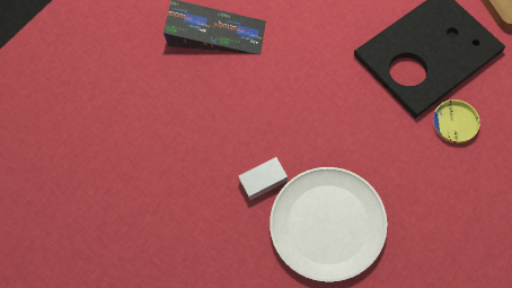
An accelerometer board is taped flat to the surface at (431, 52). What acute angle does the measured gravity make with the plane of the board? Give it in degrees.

90

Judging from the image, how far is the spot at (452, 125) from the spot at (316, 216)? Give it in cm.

22.1

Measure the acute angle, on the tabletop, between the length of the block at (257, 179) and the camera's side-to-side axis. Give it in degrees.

27

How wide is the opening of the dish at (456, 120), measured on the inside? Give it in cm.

5.8

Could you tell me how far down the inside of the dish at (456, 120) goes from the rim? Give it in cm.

0.7

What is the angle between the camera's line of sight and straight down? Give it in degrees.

24

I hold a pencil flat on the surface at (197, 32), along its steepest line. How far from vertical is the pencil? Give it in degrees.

76

